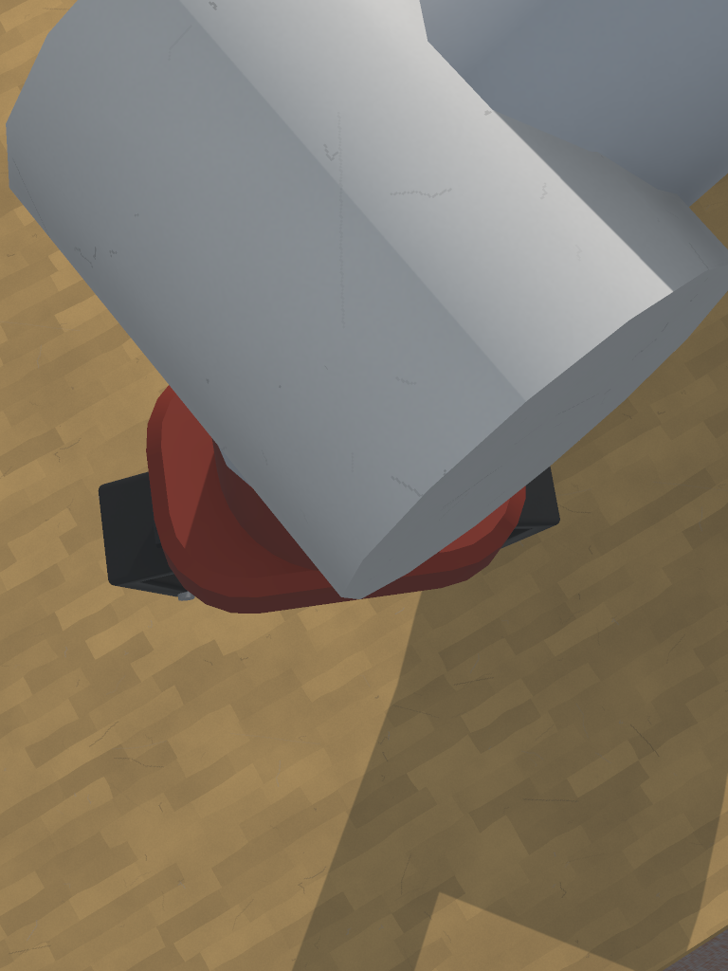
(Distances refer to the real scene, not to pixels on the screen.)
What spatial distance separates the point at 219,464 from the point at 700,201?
631 millimetres

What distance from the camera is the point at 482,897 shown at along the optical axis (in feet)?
2.592

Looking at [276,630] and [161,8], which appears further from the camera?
[276,630]

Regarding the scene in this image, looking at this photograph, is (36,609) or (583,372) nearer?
(583,372)

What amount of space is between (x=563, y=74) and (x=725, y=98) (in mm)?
24

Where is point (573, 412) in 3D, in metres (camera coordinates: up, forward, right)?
(0.011, 0.223, 0.031)

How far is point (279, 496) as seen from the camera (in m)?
0.212

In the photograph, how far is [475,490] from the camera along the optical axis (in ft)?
0.721

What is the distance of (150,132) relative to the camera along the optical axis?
199 mm

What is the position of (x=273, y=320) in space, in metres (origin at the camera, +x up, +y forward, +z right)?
(0.022, 0.196, -0.012)

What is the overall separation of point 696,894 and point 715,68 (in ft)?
2.175

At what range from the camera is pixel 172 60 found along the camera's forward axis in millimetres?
198

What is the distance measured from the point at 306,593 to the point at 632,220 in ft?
0.556

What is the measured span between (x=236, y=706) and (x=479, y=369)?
64.5 centimetres

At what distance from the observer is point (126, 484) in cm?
38.8

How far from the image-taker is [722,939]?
1.420 m

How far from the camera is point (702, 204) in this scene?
0.881 metres

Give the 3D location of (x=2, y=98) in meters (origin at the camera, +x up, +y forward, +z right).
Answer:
(0.231, 0.894, -0.216)

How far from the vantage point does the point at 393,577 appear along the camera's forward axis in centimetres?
23.8

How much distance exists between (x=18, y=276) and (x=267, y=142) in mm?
704
